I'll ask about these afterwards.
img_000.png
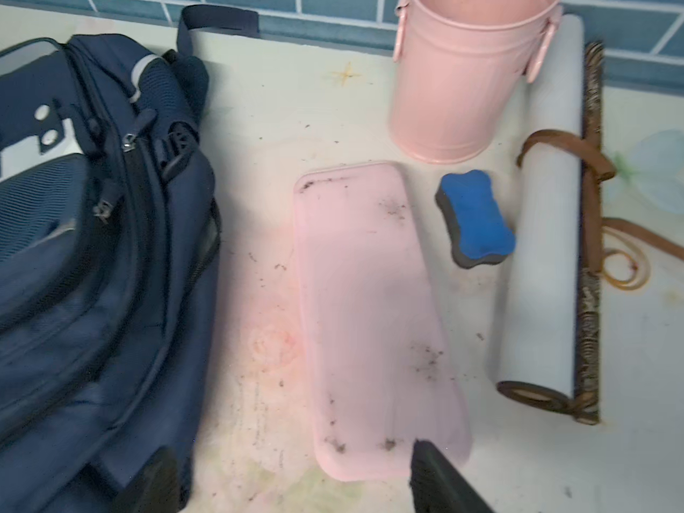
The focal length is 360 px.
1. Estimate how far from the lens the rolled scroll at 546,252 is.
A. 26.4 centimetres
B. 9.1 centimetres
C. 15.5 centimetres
A
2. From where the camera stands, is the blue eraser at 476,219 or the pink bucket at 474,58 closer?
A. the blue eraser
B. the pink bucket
B
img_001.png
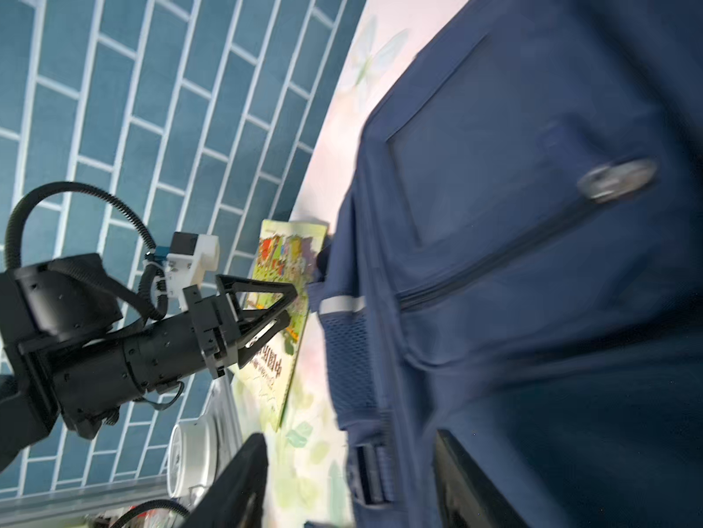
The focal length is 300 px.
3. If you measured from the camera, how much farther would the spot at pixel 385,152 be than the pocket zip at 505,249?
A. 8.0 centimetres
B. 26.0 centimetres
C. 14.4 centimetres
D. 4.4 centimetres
A
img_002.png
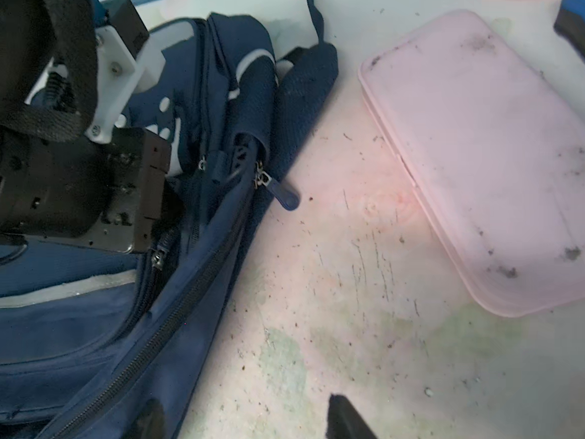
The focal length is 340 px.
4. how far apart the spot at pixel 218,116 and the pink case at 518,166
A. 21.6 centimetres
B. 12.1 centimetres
A
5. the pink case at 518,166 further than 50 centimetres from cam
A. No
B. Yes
A
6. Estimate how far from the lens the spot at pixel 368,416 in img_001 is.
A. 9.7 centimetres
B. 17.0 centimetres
B
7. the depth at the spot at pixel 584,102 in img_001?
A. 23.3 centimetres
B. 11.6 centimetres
B
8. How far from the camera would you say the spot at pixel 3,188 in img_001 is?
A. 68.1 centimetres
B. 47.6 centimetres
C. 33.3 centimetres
C
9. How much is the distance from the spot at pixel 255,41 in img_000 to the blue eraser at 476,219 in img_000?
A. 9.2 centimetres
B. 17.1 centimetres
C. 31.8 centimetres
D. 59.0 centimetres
C
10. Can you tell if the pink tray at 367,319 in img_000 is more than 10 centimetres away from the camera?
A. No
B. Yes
B
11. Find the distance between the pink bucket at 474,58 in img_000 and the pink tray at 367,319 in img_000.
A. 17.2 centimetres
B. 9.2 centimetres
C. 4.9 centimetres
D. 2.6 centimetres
A
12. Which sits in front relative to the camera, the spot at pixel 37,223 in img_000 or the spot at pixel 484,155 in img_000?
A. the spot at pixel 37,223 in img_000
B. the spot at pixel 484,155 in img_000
A
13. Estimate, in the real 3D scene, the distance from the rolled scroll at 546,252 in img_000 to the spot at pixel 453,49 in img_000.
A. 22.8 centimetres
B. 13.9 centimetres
B
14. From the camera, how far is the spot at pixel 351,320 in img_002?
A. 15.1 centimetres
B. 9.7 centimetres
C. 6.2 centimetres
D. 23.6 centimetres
D
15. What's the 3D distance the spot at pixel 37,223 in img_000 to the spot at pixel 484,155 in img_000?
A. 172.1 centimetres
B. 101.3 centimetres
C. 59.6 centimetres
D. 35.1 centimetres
D
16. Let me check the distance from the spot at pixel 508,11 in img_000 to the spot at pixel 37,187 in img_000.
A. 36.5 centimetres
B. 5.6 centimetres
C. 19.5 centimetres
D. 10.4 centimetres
A
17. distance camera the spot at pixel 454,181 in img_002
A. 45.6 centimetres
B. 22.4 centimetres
B
